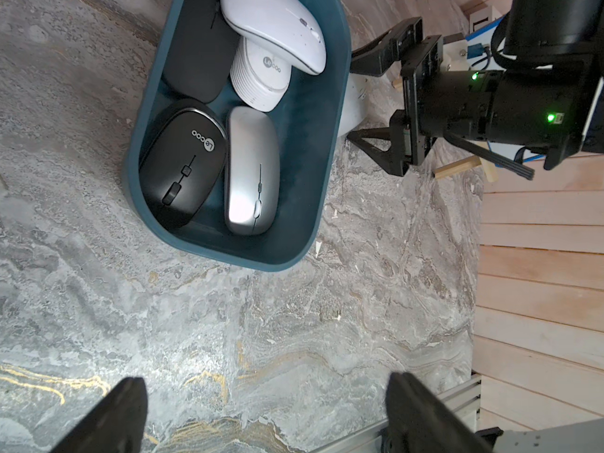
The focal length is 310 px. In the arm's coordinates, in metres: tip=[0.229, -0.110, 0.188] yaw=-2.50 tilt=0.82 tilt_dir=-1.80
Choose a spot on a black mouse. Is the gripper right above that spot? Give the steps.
Black mouse: pixel (183, 160)
Where the gripper would land: (116, 286)
Offset right in the picture ≈ 0.036 m
Offset up in the picture ≈ 0.085 m
Picture right, in the arm's axes = (cos(yaw), sin(yaw)) = (cos(-2.50), sin(-2.50)) = (-0.801, -0.598)
Picture up, in the arm's axes = (-sin(yaw), cos(yaw)) = (0.598, -0.801)
Move = offset right × picture right + offset up × picture up = 0.036 × (-0.801, -0.598) + 0.085 × (0.598, -0.801) = (0.022, -0.090) m
Target = tip + move = (0.229, -0.110) + (0.022, -0.090) = (0.251, -0.200) m
Length of the move = √(0.022² + (-0.090)²) = 0.093 m
Lined up (within 0.02 m)? 0.093 ≥ 0.02, so no
